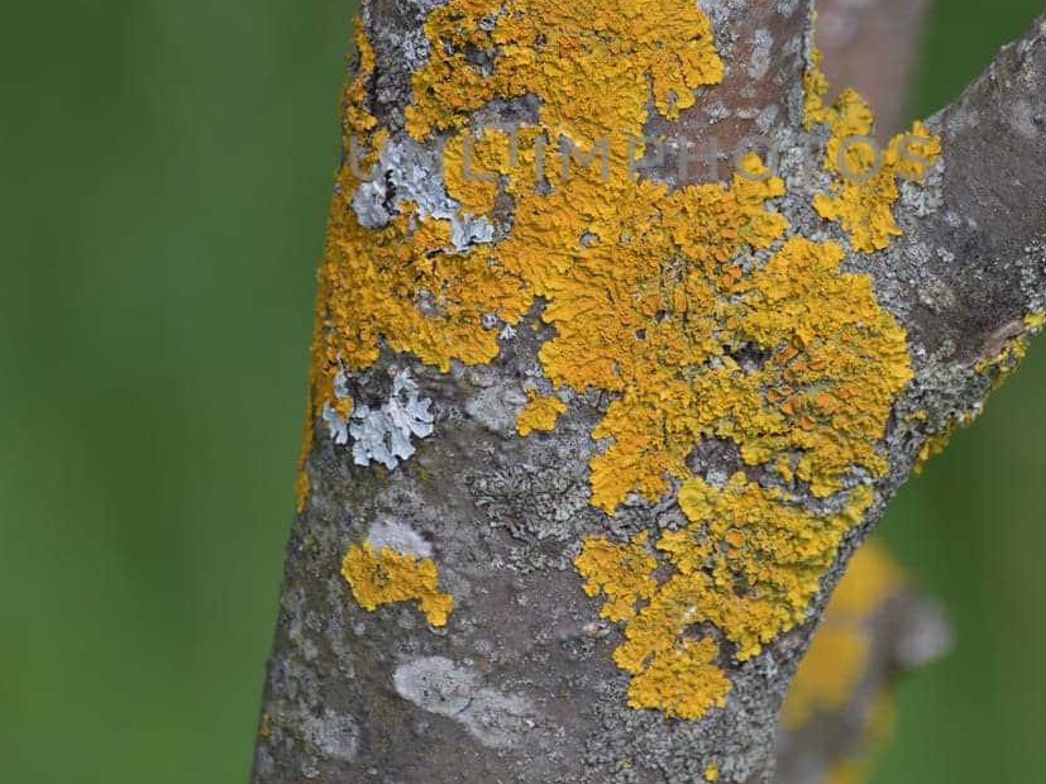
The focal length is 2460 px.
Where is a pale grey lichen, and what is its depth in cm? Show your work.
Position in the image: (464, 701)
Edge pixels: (399, 668), (530, 731)
Span in pixels = √((530 − 399)² + (731 − 668)²) = 145 px
Physical span ≈ 2.5 cm
Depth = focal length × physical span / span in pixels = 2460 × 2.5 / 145 = 42.4 cm
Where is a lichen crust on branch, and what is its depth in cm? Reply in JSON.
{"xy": [631, 297], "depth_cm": 41.6}
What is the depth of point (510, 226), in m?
0.413
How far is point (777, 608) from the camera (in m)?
0.434
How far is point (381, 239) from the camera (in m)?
0.424
